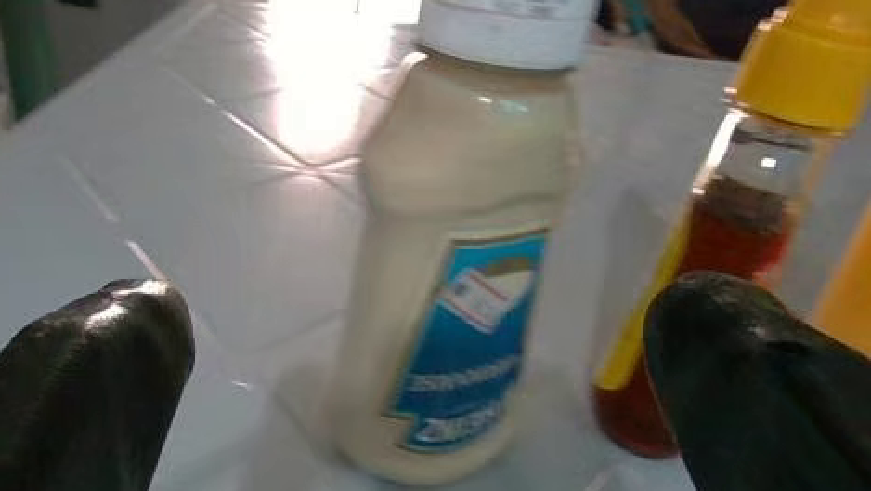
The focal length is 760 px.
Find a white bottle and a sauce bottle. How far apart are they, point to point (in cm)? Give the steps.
White bottle: at (470, 162), depth ≈ 16.5 cm
Sauce bottle: at (814, 56), depth ≈ 18.5 cm
Difference across the image ≈ 9.1 cm
Depth difference = 18.5 − 16.5 = 2.0 cm
Total distance = √(difference across the image² + depth difference²) = √(9.1² + 2.0²) = 9.3 cm
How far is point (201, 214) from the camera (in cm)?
35.9
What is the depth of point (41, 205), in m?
0.354
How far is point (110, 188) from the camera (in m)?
0.374
